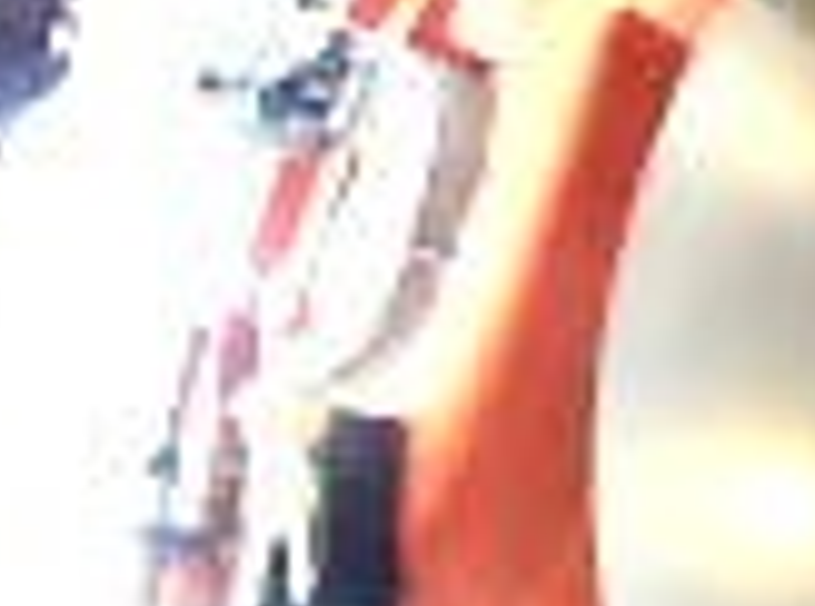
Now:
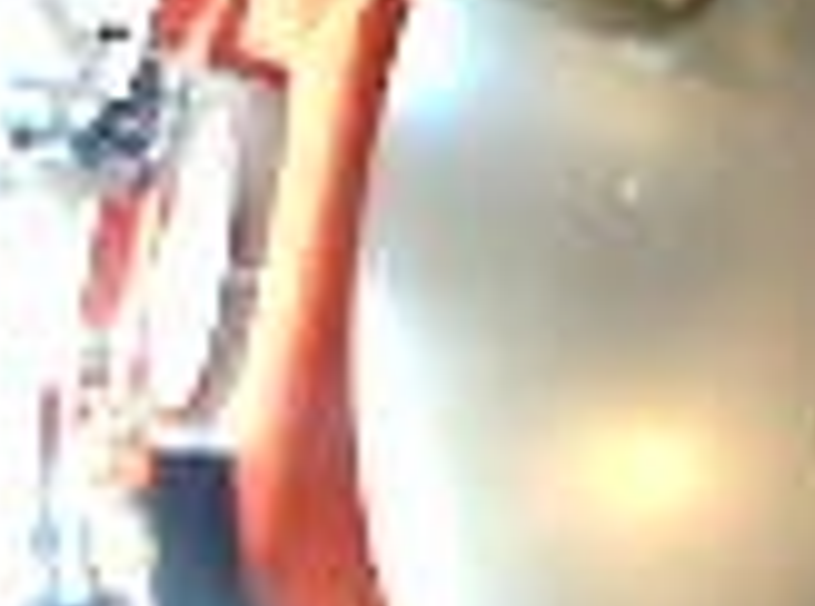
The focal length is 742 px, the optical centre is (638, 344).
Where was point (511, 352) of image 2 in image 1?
[783, 393]
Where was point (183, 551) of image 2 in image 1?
[347, 509]
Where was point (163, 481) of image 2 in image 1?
[339, 439]
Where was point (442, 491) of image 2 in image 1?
[685, 507]
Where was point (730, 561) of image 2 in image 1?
out of view
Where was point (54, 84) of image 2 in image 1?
[245, 38]
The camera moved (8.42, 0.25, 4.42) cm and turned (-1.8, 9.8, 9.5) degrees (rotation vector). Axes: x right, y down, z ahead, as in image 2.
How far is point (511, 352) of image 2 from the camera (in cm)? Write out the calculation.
In image 1: (783, 393)
Lens distortion: small
With the camera's turn undone = (783, 393) rotated by (1.8, -9.8, -9.5) degrees = (659, 355)
Parallax in x = 659 - 511 = 148 px
Pixels from centre = 659 - 638 = 21 px
Depth = (focal length * move right - pixels from centre * move ahead) / parallax = (742 * 8.42 - 21 * 4.42) / 148 = (6247.64 - 92.82) / 148 = 6154.82 / 148 = 41.6 cm
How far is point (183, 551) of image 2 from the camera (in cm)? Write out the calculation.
In image 1: (347, 509)
Lens distortion: too large to triangulate
Depth: about 95.2 cm
